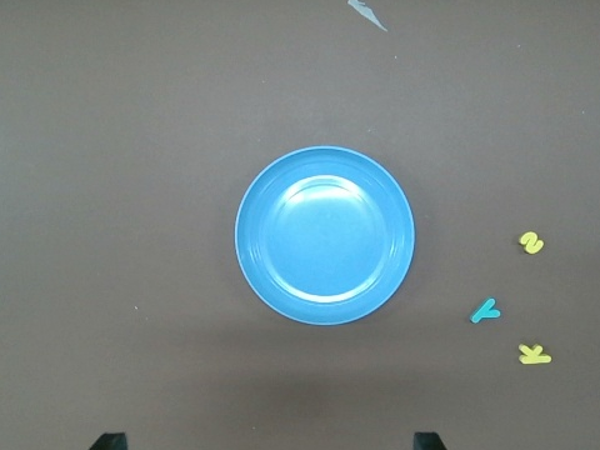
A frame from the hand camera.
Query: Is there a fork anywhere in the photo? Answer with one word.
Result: No
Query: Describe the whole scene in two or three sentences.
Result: An empty blue plate sits near the middle of a dark, grey-brown surface. To its right are three small letter-shaped pieces, two yellow and one teal. Two dark gripper tips show at the bottom edge, and a pale mark is visible on the surface near the top.
Query: depth from camera for the blue plate at <324, 235>
Result: around 21.7 in
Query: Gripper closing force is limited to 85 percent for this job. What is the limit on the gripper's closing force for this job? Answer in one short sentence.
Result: The gripper's closing force is limited to 85 percent.
Query: What distance is there between point <599, 1> and point <483, 200>?
Result: around 9.7 in
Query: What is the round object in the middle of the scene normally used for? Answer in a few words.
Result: Holding or serving food.
Query: What's the straight distance from point <539, 131> over to the blue plate at <324, 235>?
Result: around 10.5 in
Query: Please report the distance between the lens and point <539, 131>.
Result: around 21.4 in
